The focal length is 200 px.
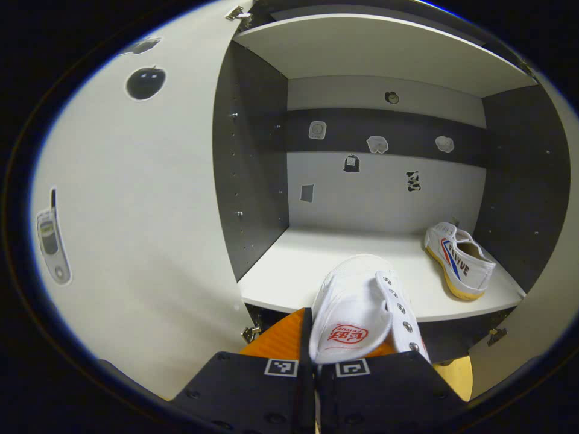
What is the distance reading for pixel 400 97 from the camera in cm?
29.2

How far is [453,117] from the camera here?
0.256 meters

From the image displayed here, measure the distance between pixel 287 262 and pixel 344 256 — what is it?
4.10 inches

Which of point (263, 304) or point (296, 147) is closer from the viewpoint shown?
point (263, 304)

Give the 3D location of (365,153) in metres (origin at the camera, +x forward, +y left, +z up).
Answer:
(0.372, -0.161, 0.158)

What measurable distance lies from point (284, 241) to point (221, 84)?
352 millimetres

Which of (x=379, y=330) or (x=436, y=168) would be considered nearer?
(x=379, y=330)

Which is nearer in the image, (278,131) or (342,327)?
(342,327)

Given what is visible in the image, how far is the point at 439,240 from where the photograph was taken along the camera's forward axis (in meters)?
0.269

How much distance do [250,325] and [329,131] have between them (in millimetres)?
456

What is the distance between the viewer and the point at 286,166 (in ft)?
1.441

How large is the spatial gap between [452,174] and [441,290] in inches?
11.85

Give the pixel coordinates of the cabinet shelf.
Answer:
[304, 270]

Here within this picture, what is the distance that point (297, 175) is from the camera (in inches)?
17.42

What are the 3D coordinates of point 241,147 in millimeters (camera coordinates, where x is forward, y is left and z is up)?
(254, 71, 110)

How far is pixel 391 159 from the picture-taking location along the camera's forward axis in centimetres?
35.7

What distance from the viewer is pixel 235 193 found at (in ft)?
0.853

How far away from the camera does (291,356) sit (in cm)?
7.1

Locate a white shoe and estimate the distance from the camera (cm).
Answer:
(362, 310), 10.8 cm
